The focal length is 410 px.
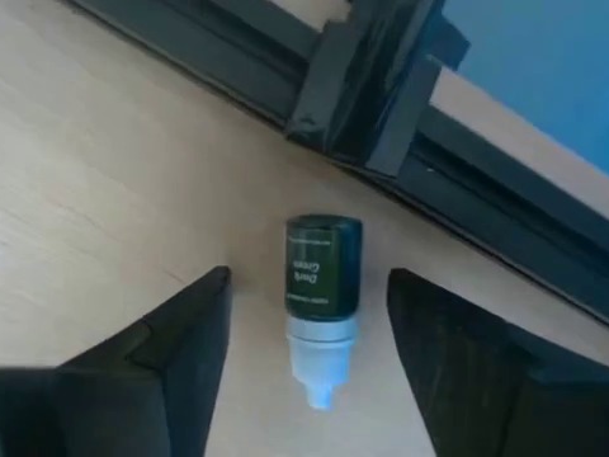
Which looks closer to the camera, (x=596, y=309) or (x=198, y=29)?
(x=198, y=29)

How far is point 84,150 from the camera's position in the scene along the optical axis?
9.6 centimetres

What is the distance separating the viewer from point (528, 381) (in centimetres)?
6.0

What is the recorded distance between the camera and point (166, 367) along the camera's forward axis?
6.0cm

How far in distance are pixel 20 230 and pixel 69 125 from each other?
0.029m

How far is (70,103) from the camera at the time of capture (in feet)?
0.310

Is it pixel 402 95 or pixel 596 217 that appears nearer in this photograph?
pixel 402 95

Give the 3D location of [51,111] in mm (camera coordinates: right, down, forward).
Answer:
(-61, -28, 94)

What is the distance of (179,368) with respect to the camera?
0.065 m

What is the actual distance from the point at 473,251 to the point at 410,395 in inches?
1.69

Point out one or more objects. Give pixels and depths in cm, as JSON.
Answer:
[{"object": "frame rail", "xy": [472, 229], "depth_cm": 10.7}, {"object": "dark green bottle", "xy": [320, 305], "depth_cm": 9.5}]

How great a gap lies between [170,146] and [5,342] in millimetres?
65

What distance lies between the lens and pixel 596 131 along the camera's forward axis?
0.113m

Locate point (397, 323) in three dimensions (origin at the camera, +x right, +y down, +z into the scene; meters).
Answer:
(0.022, 0.023, 0.102)

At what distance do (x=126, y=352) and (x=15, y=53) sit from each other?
7.9cm

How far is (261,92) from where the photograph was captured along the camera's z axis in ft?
0.310

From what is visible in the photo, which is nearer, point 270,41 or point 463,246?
point 270,41

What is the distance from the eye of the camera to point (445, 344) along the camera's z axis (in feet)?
0.263
